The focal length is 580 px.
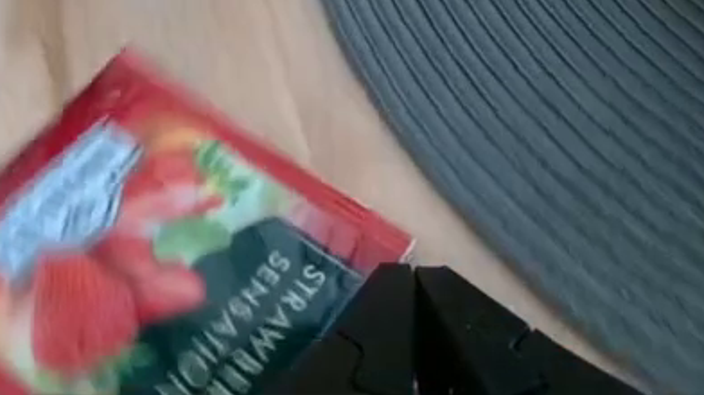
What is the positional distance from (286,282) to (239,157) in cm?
2.5

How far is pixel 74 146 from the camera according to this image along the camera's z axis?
4.12 inches

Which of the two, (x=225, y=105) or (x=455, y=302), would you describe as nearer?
(x=455, y=302)

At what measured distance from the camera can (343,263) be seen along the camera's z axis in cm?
9.9

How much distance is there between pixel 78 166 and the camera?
0.103 m

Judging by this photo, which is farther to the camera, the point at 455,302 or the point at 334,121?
the point at 334,121

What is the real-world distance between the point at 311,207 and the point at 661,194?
63mm

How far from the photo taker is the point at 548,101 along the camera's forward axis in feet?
0.363

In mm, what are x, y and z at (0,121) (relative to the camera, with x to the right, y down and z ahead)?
(-65, -14, 106)

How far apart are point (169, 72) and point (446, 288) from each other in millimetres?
65

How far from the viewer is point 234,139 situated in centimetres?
10.6

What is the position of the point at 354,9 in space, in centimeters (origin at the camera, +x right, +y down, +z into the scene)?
(0.1, -3.8, 11.5)

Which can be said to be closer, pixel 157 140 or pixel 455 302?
pixel 455 302

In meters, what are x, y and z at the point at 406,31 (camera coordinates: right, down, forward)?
(0.011, -0.033, 0.114)

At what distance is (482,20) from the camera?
11.7cm

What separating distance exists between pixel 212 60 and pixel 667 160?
8.7 cm

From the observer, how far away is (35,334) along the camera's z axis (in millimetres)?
94

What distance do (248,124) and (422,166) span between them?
33mm

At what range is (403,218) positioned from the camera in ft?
0.335

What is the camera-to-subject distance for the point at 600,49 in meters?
0.115
